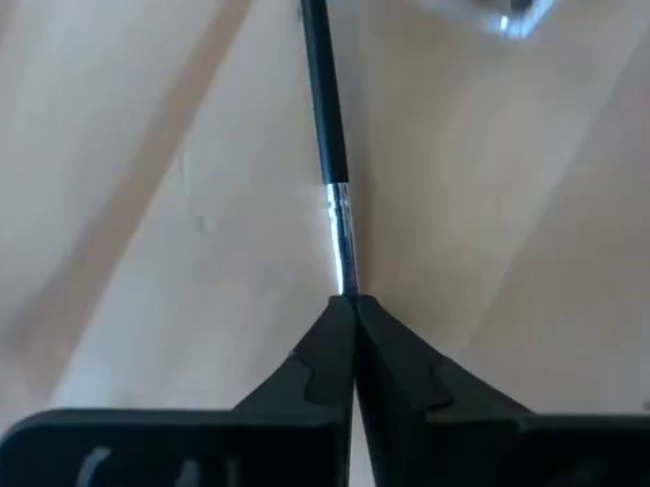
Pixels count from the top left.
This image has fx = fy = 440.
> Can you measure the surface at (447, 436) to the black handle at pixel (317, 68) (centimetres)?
About 8.3 centimeters, straight-line.
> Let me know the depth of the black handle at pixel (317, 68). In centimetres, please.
I'd say 10.2 centimeters.
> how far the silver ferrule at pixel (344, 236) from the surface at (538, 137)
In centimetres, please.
Roughly 5.0 centimeters in a straight line.
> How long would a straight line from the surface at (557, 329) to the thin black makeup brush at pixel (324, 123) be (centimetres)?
Close to 7.4 centimeters.
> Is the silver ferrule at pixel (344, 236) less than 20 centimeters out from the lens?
yes
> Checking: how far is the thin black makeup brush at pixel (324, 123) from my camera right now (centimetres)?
Roughly 10.3 centimeters from the viewpoint.
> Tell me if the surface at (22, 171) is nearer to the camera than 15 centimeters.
yes
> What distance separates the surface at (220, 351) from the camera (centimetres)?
Approximately 11.0 centimeters.
